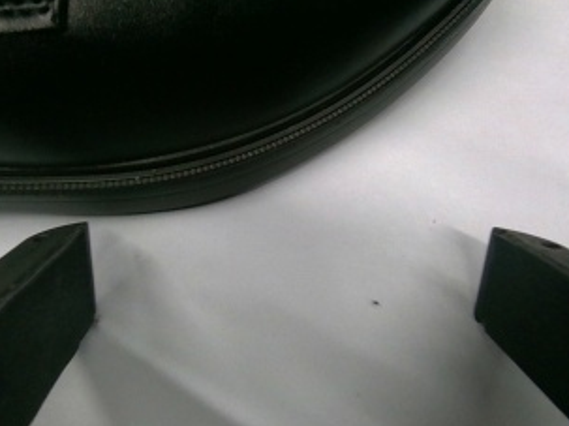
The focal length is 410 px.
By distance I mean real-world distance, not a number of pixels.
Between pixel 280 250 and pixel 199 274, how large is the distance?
0.077 feet

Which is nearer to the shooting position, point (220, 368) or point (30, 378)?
point (30, 378)

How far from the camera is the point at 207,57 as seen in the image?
8.7 cm

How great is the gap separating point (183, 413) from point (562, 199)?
0.402 ft

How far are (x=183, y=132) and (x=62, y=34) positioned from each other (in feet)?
0.107

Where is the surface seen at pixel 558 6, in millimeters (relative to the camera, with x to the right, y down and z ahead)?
(104, -79, 166)

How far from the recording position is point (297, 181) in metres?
0.125

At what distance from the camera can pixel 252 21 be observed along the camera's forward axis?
0.289 feet

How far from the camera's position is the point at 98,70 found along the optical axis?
8.0 centimetres

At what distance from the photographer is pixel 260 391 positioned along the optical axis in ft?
0.327

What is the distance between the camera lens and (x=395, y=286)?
11.4 cm

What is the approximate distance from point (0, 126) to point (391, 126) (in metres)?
0.110

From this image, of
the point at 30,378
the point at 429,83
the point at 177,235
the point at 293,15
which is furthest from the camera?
the point at 429,83

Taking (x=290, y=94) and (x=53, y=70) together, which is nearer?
(x=53, y=70)

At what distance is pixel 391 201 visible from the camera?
0.124 metres

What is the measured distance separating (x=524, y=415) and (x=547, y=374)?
2.5cm

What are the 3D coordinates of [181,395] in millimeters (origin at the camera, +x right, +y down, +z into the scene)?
(-25, 44, 98)

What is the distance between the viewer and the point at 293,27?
9.3 centimetres

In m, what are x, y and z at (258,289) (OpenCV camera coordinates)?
(-0.007, 0.021, 0.110)

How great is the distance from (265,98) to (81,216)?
5.6 cm

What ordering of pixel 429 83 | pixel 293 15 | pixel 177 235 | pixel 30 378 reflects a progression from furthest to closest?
pixel 429 83 > pixel 177 235 > pixel 293 15 > pixel 30 378

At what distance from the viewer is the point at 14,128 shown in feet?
0.268

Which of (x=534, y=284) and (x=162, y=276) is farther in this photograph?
(x=162, y=276)
